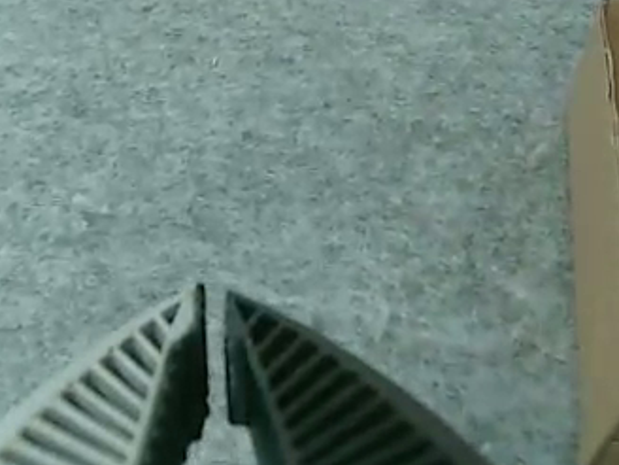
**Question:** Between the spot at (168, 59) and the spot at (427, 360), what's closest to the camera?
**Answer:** spot at (427, 360)

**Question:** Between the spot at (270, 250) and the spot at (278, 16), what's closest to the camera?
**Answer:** spot at (270, 250)

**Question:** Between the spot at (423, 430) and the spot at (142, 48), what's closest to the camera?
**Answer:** spot at (423, 430)

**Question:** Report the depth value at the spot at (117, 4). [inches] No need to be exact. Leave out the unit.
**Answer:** 15

